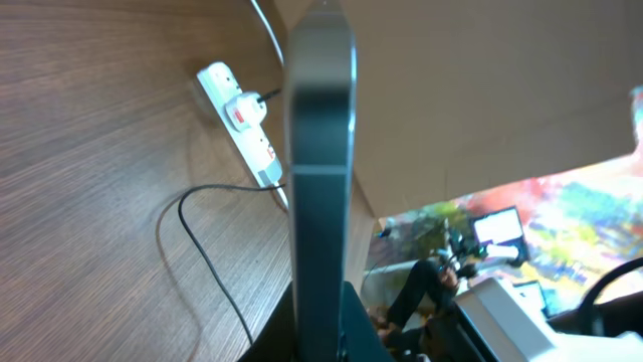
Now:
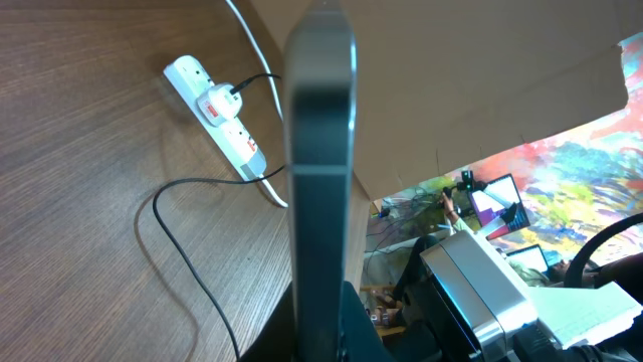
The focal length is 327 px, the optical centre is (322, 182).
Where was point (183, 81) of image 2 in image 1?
[214, 86]
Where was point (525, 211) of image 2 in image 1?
[527, 245]
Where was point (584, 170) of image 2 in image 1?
[589, 211]
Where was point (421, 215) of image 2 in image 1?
[421, 239]
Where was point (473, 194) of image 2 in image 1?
[476, 223]
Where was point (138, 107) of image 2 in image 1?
[171, 106]
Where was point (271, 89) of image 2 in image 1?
hidden
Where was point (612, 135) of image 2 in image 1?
[619, 179]
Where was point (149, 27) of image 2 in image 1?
[188, 33]
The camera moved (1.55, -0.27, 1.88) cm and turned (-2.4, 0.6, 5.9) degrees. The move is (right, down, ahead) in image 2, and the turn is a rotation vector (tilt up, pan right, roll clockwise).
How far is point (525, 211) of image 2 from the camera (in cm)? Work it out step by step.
In image 1: (527, 245)
Lens distortion: small
Without the rotation = (527, 245) rotated by (2.4, -0.6, -5.9) degrees = (526, 210)
Parallax in x = 526 − 525 = 1 px, too small to triangulate
Depth by eye ≈ 236.2 cm
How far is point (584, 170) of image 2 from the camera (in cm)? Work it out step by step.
In image 1: (589, 211)
Lens distortion: small
Without the rotation = (589, 211) rotated by (2.4, -0.6, -5.9) degrees = (584, 170)
Parallax in x = 584 − 584 = 0 px, too small to triangulate
Depth by eye ≈ 225.2 cm
